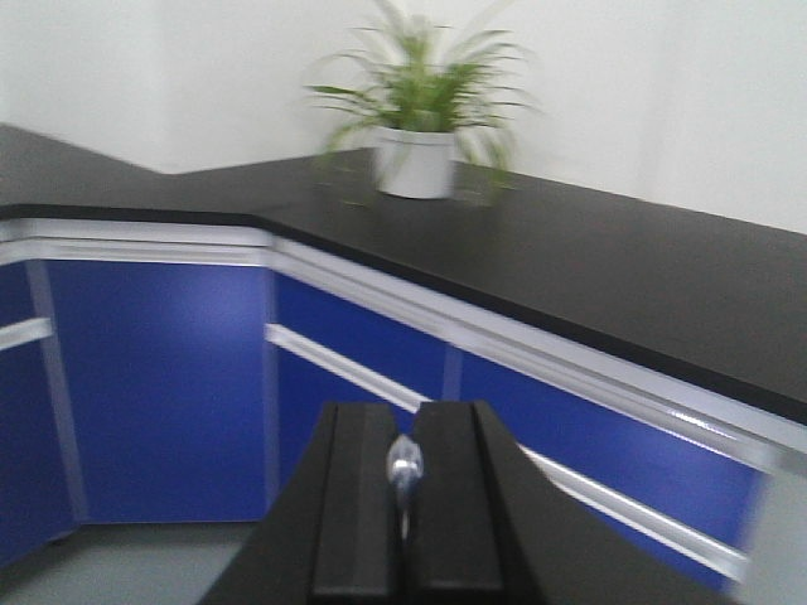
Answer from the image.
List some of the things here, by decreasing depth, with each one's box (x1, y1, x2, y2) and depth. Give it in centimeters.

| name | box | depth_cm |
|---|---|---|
| potted green plant | [309, 0, 528, 199] | 115.6 |
| blue kitchen cabinet | [0, 342, 74, 566] | 115.6 |
| blue kitchen cabinet | [48, 261, 271, 523] | 111.3 |
| blue kitchen cabinet | [0, 262, 35, 328] | 103.4 |
| blue kitchen cabinet | [275, 275, 446, 400] | 94.1 |
| blue kitchen cabinet | [462, 354, 763, 586] | 72.6 |

